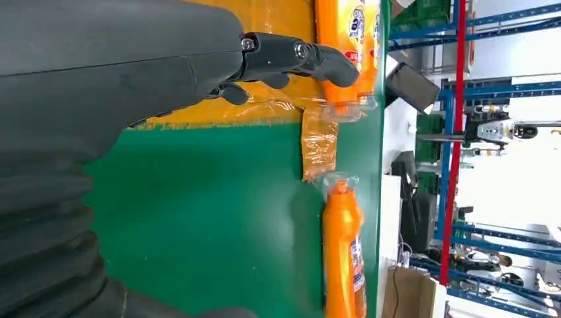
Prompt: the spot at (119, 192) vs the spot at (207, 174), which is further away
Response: the spot at (207, 174)

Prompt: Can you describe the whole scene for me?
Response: A black robotic hand or gripper reaches in from the left over a flat surface where orange bottles lie or stand near the edge, along with shiny orange-brown tape or film. Beyond the edge is a bright workspace with blue metal racks, a red bar, a cardboard box and other equipment. The picture seems to be turned on its side.

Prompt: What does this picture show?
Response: It shows a dark robotic hand or gripper near some orange bottles in what looks like a workshop or warehouse.

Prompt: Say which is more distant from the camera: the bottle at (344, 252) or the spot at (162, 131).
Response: the bottle at (344, 252)

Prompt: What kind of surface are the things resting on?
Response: A smooth green surface

